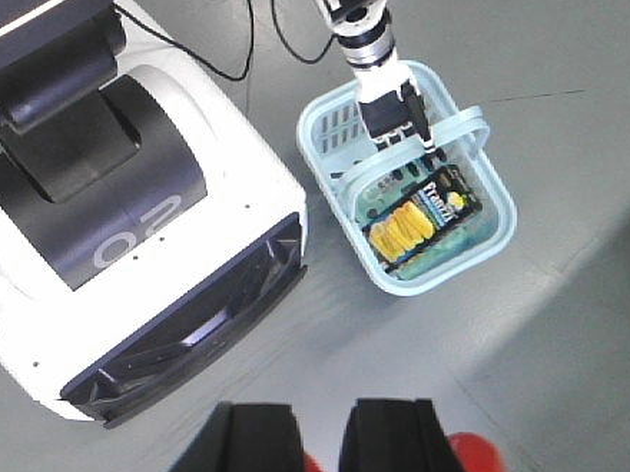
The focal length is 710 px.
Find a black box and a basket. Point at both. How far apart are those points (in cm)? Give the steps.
Black box: pixel (418, 222), depth ≈ 102.8 cm
Basket: pixel (490, 215), depth ≈ 105.4 cm
Offset across the image ≈ 11.1 cm
Depth offset = 105.4 - 102.8 = 2.6 cm
Distance = √(offset across the image² + depth offset²) = √(11.1² + 2.6²) = 11.4 cm
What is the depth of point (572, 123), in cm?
131.9
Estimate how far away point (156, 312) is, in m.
0.884
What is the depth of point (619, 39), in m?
1.379
